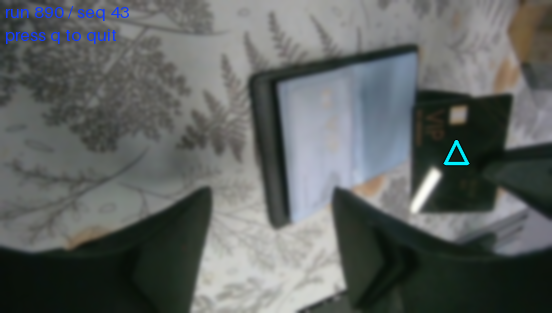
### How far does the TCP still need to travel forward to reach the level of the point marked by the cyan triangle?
~1.5 inches.

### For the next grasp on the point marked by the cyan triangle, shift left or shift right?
Right.

